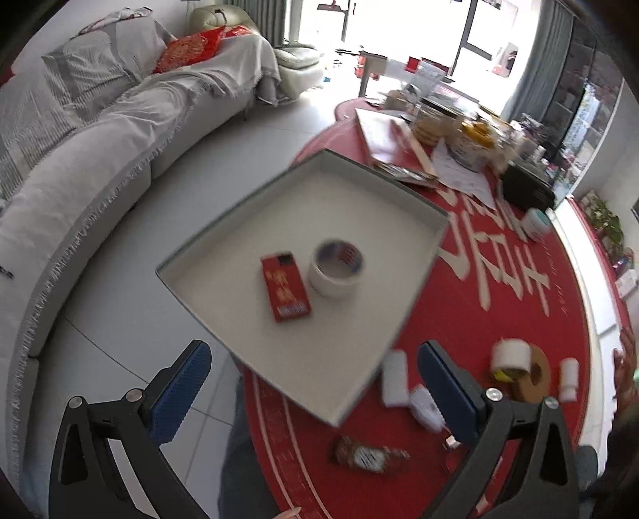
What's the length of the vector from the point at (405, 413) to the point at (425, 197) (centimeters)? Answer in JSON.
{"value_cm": 32.3}
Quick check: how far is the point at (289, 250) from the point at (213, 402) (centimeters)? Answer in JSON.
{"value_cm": 51.9}
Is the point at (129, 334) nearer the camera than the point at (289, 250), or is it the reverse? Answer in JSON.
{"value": "point at (289, 250)"}
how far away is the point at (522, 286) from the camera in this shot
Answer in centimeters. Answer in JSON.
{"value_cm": 28.4}
